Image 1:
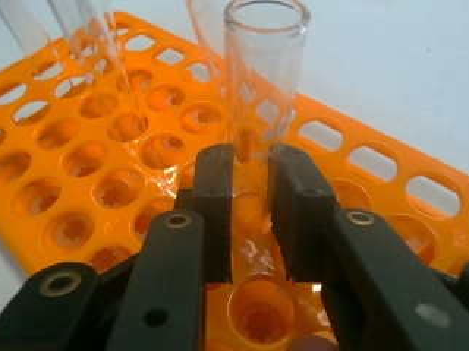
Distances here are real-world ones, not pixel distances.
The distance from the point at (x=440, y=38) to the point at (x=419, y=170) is 179 mm.
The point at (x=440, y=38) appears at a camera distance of 238 mm.
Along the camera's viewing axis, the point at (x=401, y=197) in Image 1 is 111 mm out.
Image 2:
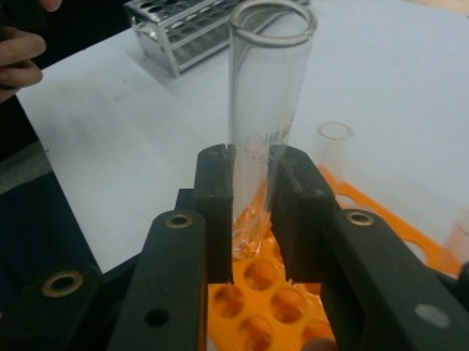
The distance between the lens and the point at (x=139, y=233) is 269 mm.
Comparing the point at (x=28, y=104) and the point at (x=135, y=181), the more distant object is the point at (x=28, y=104).
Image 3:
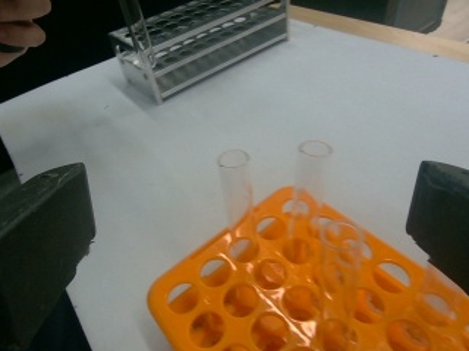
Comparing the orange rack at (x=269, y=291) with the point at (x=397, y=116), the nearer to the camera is the orange rack at (x=269, y=291).
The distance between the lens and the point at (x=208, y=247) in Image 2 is 81 mm.
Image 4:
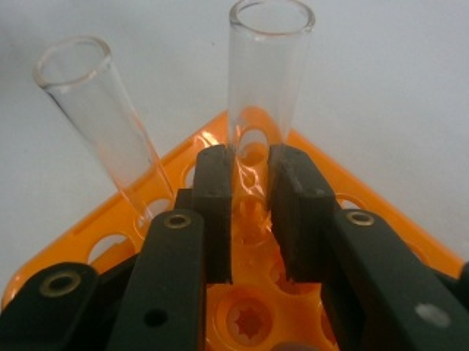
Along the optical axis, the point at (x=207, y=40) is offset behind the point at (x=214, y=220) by 151 mm.
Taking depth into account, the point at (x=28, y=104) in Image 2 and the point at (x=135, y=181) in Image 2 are 254 mm apart.
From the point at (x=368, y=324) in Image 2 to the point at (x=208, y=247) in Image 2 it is 40 mm.
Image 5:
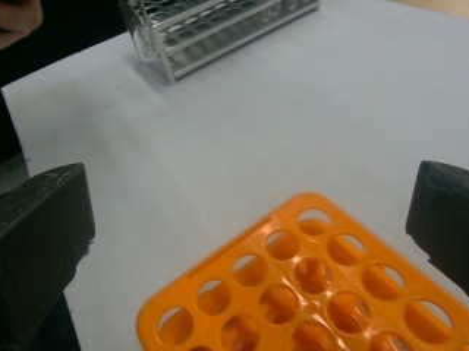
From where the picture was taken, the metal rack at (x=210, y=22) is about 370 mm away.
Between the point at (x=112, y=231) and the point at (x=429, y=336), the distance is 218 mm.
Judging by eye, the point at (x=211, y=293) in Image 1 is 86 mm from the camera.
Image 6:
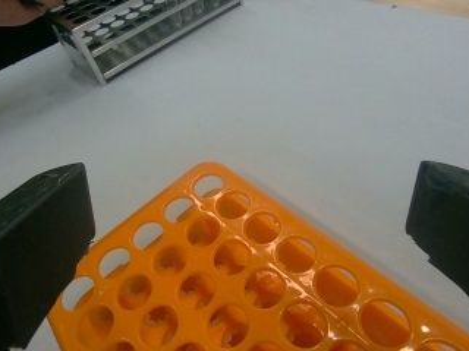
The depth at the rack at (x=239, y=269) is 159 mm.
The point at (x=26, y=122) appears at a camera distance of 368 mm.
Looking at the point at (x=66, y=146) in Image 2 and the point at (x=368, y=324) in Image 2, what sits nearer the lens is the point at (x=368, y=324) in Image 2.
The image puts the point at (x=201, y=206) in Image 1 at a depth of 78 mm.
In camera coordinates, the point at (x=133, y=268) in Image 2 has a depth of 72 mm.
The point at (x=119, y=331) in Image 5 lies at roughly 201 mm from the camera.
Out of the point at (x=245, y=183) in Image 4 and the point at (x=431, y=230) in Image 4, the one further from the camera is the point at (x=431, y=230) in Image 4.
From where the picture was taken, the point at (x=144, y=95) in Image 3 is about 435 mm away.
